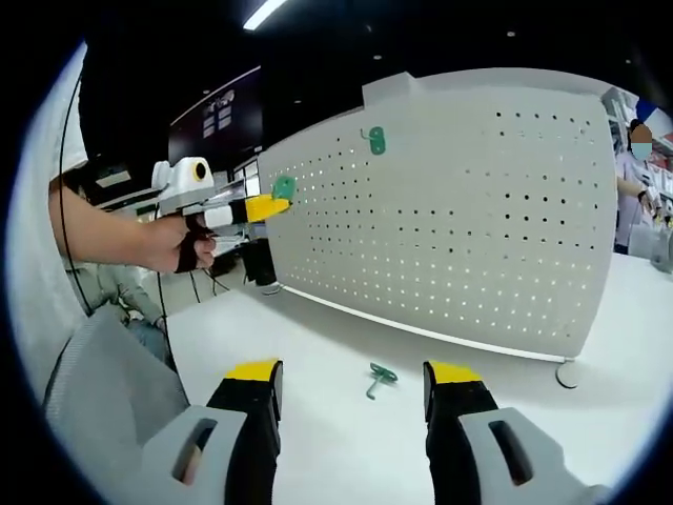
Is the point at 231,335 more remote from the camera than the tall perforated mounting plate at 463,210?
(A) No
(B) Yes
(B) Yes
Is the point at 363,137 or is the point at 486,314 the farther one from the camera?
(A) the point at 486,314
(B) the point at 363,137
(B) the point at 363,137
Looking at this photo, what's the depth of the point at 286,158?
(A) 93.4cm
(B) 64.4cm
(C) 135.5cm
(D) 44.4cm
(D) 44.4cm
